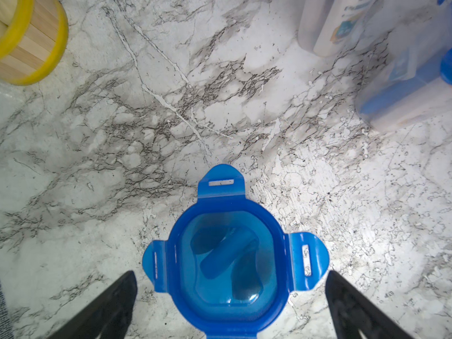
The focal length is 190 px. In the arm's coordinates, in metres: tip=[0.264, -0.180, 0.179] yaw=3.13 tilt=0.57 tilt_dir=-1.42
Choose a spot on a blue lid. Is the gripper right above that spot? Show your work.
Blue lid: pixel (228, 267)
Going straight down, the gripper lands at: (230, 260)
Error right in the image ~ -0.001 m
Error up in the image ~ -0.004 m
Image right, in the arm's axes = (cos(yaw), sin(yaw)) = (cos(3.13), sin(3.13)) = (-1.000, 0.012)
Image up, in the arm's axes = (-sin(yaw), cos(yaw)) = (-0.012, -1.000)
Move = error right * image right + error up * image up = -0.001 * (-1.000, 0.012) + (-0.004) * (-0.012, -1.000) = (0.001, 0.004) m
Target = tip + move = (0.264, -0.180) + (0.001, 0.004) = (0.265, -0.176) m
Length of the move = sqrt(0.001**2 + 0.004**2) = 0.004 m
Lined up (within 0.02 m)? 0.004 < 0.02, so yes
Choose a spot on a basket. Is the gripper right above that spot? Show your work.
Basket: pixel (23, 57)
Going straight down, the gripper lands at: (230, 260)
Error right in the image ~ -0.318 m
Error up in the image ~ 0.228 m
Image right, in the arm's axes = (cos(yaw), sin(yaw)) = (cos(3.13), sin(3.13)) = (-1.000, 0.012)
Image up, in the arm's axes = (-sin(yaw), cos(yaw)) = (-0.012, -1.000)
Move = error right * image right + error up * image up = -0.318 * (-1.000, 0.012) + 0.228 * (-0.012, -1.000) = (0.315, -0.232) m
Target = tip + move = (0.264, -0.180) + (0.315, -0.232) = (0.579, -0.412) m
Length of the move = sqrt(0.315**2 + (-0.232)**2) = 0.391 m
Lined up (within 0.02 m)? 0.391 >= 0.02, so no
